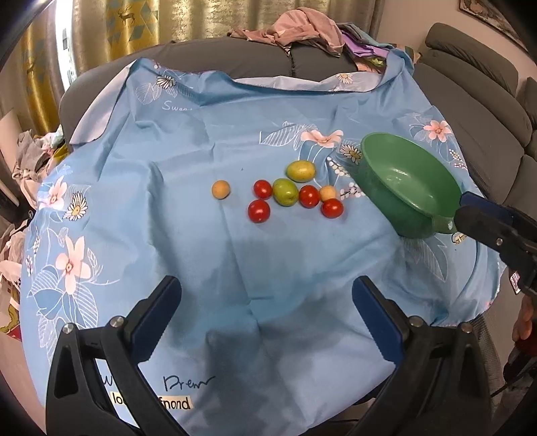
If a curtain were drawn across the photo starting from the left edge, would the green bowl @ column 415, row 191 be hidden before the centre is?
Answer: No.
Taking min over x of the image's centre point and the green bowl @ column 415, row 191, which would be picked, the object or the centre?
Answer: The centre.
